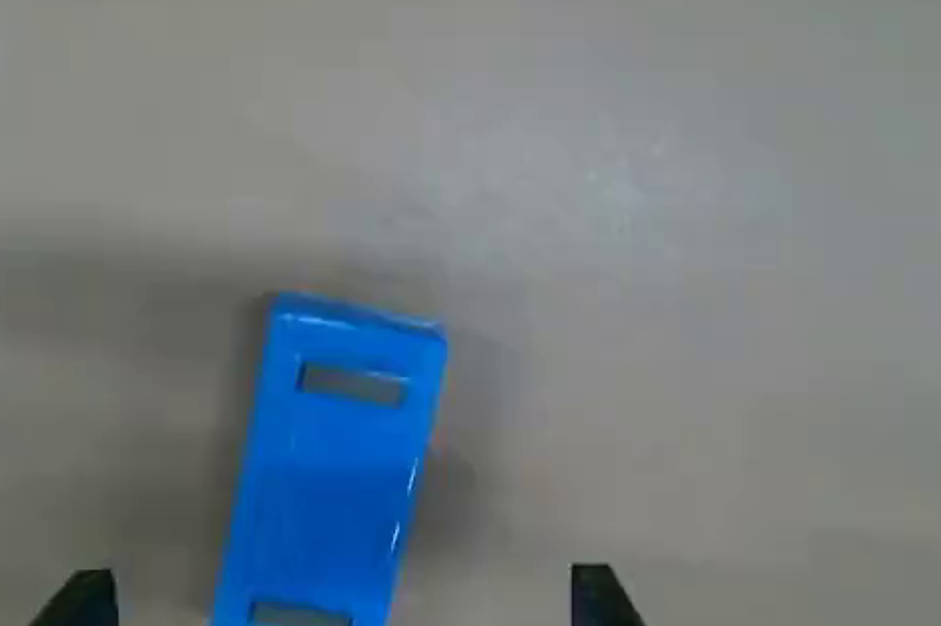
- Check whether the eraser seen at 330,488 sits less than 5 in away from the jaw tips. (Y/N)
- Y
